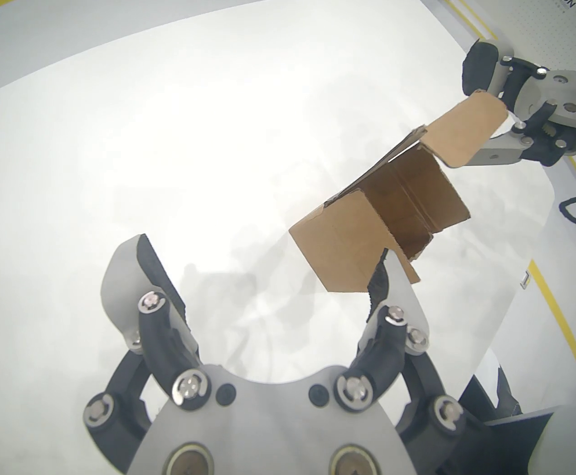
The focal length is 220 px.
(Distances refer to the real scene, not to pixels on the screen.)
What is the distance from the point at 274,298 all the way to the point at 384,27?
1.664ft

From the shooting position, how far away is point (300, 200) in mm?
248

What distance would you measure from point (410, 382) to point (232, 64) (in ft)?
1.115

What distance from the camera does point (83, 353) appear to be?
0.154 metres

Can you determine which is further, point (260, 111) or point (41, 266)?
point (260, 111)

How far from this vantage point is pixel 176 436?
47mm

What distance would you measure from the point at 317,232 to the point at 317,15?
371mm

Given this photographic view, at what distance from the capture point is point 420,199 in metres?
0.191

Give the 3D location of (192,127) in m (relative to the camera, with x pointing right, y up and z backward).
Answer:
(-0.101, 0.118, -0.224)

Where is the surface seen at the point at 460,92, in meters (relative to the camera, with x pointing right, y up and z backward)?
(0.335, 0.281, -0.413)

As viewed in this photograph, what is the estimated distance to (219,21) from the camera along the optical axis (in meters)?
0.265

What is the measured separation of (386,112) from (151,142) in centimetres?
32.2

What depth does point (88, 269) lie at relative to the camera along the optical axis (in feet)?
0.551

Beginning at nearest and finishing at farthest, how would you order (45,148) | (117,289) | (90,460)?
(117,289) < (90,460) < (45,148)

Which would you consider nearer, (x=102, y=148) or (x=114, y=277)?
(x=114, y=277)

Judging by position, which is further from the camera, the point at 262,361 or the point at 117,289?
the point at 262,361

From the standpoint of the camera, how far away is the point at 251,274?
21.3 cm

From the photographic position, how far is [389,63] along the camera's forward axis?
359mm

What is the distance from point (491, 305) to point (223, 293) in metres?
0.386

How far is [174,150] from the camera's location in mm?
213

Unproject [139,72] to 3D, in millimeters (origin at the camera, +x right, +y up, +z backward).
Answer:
(-161, 180, -217)

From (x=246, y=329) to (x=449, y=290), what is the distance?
10.84 inches

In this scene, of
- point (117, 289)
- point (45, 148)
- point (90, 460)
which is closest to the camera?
point (117, 289)
